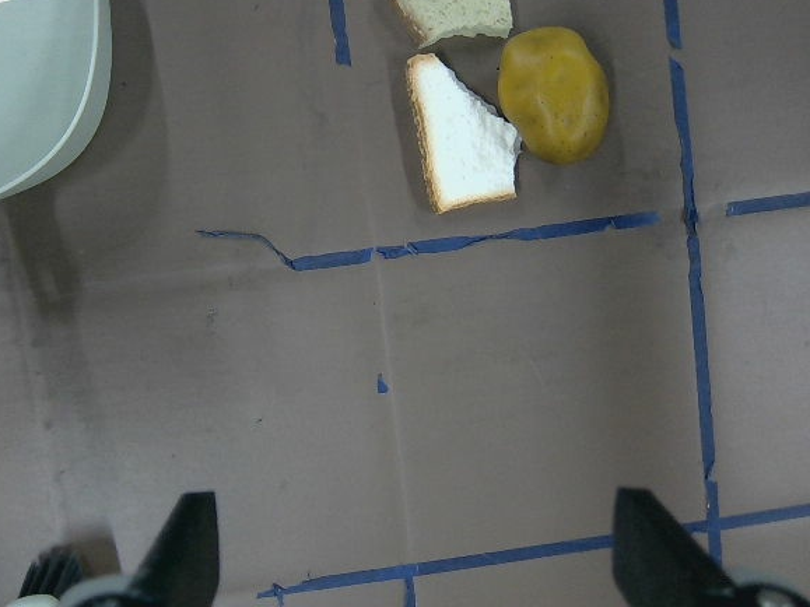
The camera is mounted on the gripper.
Suppose the white dustpan at (x=13, y=44) got nudged directly away from the bread slice at (x=469, y=146). Would it move to the left or right in the image?
Left
After a 90-degree counterclockwise rotation of the image, is the bread slice at (x=469, y=146) positioned above or below the white dustpan at (x=13, y=44)?
Above
